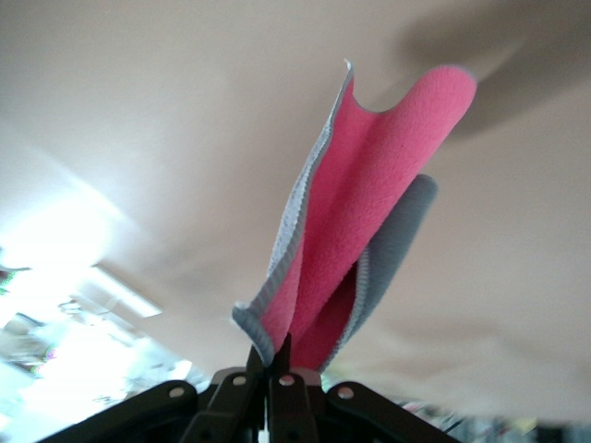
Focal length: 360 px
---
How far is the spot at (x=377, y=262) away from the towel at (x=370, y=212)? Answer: It comes to 1.4 inches.
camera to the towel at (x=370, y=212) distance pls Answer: I'd say 7.6 inches.
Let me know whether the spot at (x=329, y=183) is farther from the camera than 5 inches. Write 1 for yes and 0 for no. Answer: 1
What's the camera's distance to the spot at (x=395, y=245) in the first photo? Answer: The camera is 8.7 inches from the spot at (x=395, y=245) in the first photo.
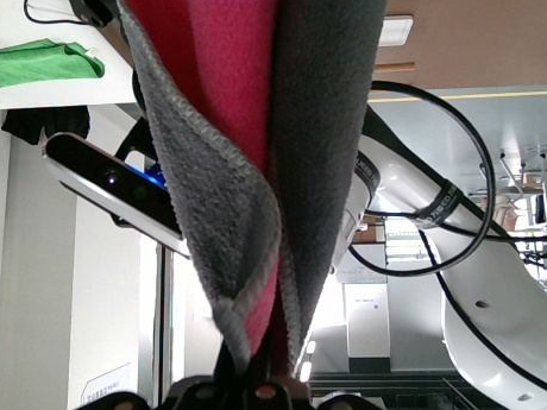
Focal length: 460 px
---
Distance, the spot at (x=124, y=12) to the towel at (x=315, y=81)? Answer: I get 2.3 inches.
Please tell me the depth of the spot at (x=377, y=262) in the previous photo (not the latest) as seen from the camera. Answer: Roughly 8.3 inches from the viewpoint.
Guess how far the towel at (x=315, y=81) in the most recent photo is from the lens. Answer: 5.6 inches or so.
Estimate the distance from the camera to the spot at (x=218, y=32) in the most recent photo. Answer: About 5.1 inches from the camera.
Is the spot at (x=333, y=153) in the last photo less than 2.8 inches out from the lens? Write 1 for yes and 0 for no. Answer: 0
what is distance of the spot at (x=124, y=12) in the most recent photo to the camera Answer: Around 5.2 inches.
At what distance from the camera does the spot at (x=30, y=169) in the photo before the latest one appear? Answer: The depth is 28.8 inches.
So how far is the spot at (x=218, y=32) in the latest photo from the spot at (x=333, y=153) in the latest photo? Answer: I'd say 2.0 inches.
